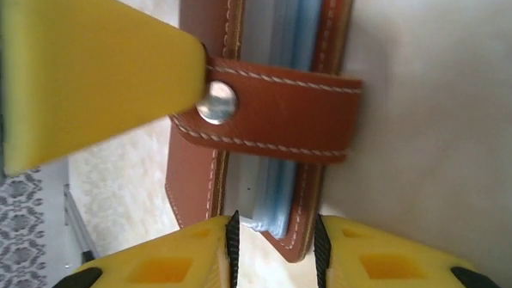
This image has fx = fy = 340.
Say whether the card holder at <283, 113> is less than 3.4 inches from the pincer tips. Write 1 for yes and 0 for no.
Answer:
1
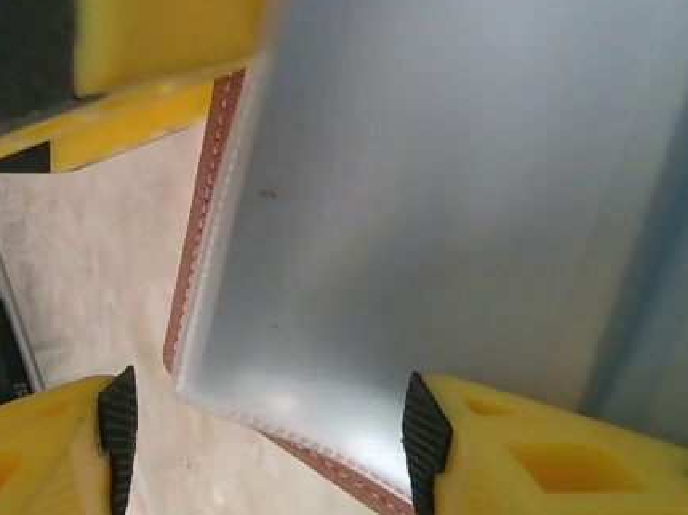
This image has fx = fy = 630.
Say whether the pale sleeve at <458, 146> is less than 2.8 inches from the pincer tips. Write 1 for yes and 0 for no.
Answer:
1
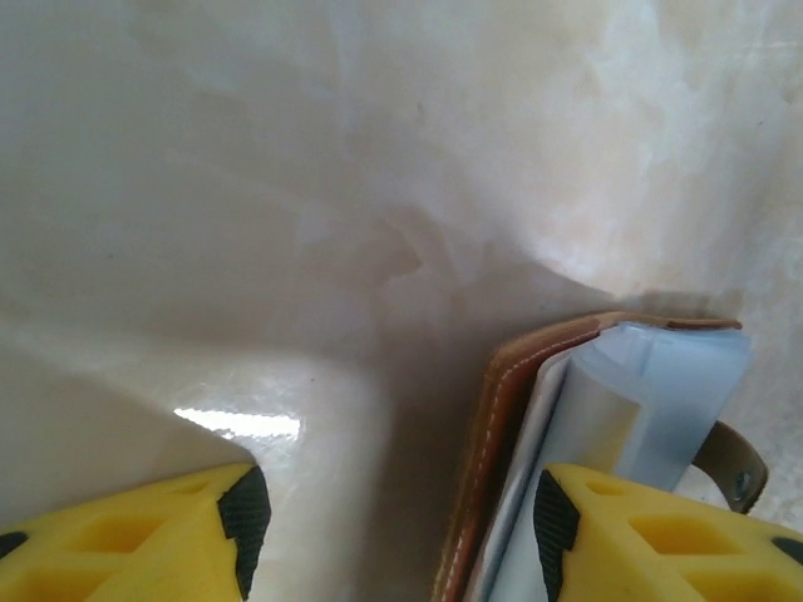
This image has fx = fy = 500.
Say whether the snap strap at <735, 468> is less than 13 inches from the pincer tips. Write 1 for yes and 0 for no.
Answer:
1
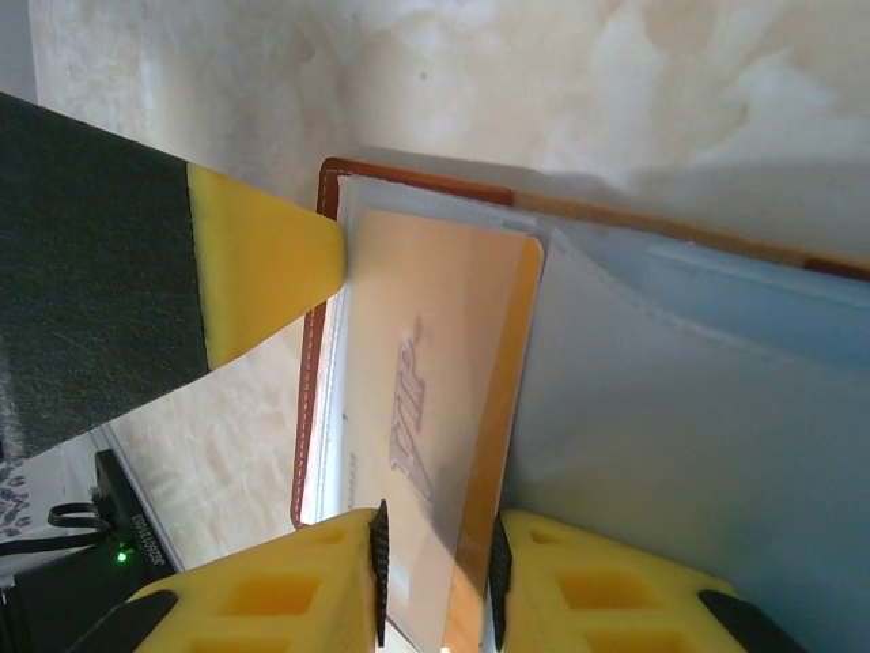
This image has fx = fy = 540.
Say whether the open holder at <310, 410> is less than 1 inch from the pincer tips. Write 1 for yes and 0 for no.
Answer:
0
